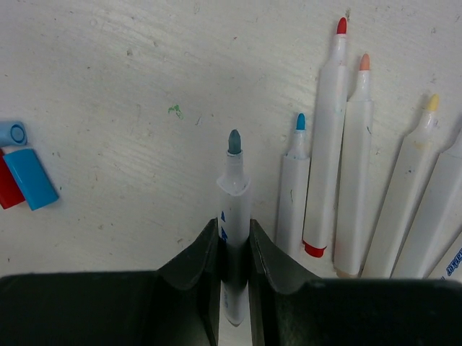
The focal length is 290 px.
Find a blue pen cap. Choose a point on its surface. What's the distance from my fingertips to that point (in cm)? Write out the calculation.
Where the fingertips would meet: at (234, 211), depth ≈ 14.9 cm
Blue pen cap: at (31, 178), depth ≈ 14.1 cm
Forward = object depth - fingertip depth = 14.1 - 14.9 = -0.8 cm
Right of the fingertips ≈ -10.2 cm
Down from the fingertips ≈ -1.7 cm
Total distance = √(forward² + right² + down²) = √((-0.8)² + (-10.2)² + (-1.7)²) = 10.4 cm
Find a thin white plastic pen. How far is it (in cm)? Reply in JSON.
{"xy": [359, 104], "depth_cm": 12.6}
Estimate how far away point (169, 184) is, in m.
0.147
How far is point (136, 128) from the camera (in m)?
0.140
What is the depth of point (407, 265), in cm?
14.6
